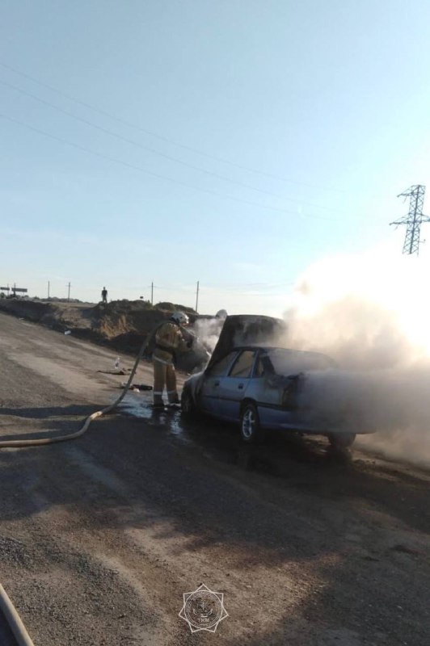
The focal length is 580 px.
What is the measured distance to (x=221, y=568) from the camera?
3980 millimetres

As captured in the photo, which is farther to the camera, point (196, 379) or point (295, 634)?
point (196, 379)

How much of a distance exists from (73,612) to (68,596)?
19cm

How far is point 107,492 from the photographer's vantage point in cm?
562

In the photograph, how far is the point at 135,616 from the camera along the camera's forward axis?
331 centimetres

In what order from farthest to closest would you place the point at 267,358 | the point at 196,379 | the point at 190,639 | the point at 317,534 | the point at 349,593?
the point at 196,379 > the point at 267,358 > the point at 317,534 > the point at 349,593 > the point at 190,639

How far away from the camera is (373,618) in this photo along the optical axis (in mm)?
3375

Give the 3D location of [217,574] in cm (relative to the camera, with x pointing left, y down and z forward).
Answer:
(-2, 170, 388)

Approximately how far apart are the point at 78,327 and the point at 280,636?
32056 mm

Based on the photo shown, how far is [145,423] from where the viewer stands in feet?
31.5

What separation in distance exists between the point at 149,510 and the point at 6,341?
18.4 metres

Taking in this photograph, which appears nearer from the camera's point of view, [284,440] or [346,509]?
[346,509]

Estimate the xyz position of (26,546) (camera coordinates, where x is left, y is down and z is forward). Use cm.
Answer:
(139, 165, 424)

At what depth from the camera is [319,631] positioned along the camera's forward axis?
3201 mm

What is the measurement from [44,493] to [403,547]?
3.26 meters

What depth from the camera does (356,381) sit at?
7488mm

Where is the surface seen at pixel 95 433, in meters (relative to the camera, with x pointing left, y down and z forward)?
(1.75, 1.62, 8.46)

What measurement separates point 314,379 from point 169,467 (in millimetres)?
2200

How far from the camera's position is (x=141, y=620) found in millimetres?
3268

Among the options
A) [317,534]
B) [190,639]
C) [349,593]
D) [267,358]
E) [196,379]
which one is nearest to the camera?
[190,639]

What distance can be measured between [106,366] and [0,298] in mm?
55007

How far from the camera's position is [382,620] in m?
3.35

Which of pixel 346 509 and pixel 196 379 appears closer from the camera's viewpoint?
pixel 346 509
